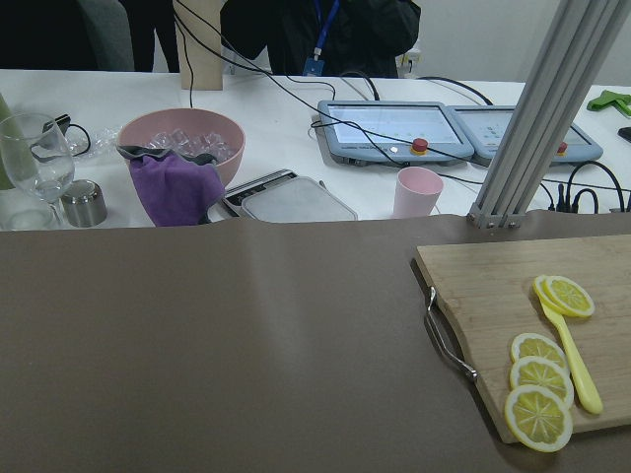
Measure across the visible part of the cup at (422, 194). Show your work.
Real size ≈ 6.6 cm
Edge pixels: (396, 191), (438, 196)
Apparent size = √((438 − 396)² + (196 − 191)²) = 42 px
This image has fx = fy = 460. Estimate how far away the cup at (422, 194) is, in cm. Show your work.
Depth = focal length × real size ÷ apparent size = 460 × 6.6 ÷ 42 = 72.3 cm
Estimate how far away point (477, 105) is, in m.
1.076
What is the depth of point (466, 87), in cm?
121.1
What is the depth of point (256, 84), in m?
1.123
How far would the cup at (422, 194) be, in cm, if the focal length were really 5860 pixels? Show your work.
Depth = focal length × real size ÷ apparent size = 5860 × 6.6 ÷ 42 = 920.9 cm
